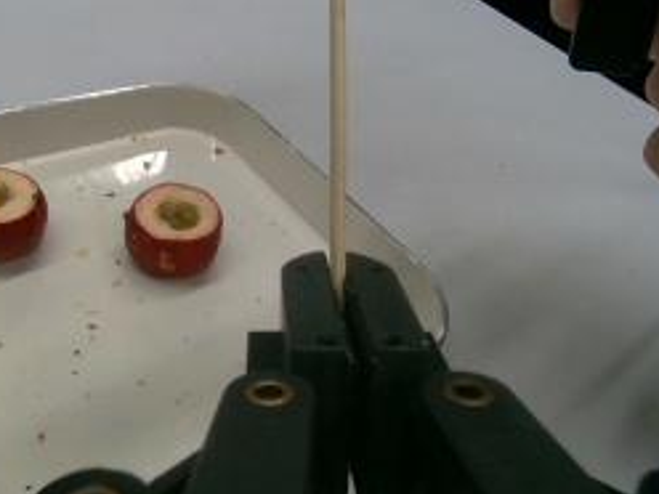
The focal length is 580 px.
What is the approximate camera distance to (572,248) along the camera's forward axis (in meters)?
0.27

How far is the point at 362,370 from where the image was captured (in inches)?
3.11

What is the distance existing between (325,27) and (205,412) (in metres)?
0.28

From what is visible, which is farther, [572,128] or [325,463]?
[572,128]

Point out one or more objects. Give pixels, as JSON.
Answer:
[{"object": "thin wooden skewer", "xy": [338, 110]}]

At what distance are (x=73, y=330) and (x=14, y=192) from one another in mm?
45

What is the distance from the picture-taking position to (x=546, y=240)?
0.27m

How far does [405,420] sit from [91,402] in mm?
99

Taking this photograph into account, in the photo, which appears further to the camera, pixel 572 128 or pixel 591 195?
pixel 572 128

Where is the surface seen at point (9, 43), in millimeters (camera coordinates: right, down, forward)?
(-144, -92, 248)

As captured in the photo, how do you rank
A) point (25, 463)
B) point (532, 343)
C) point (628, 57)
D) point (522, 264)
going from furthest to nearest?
point (522, 264) → point (532, 343) → point (628, 57) → point (25, 463)

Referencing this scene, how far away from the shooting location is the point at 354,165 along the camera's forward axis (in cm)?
26.5

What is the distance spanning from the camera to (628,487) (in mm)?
184

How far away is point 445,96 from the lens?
0.35 metres

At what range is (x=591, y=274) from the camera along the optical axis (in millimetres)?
262

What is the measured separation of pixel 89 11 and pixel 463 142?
0.676 ft

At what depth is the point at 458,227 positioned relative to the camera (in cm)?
25.7

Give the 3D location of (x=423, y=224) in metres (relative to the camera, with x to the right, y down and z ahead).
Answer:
(0.039, -0.009, 0.250)
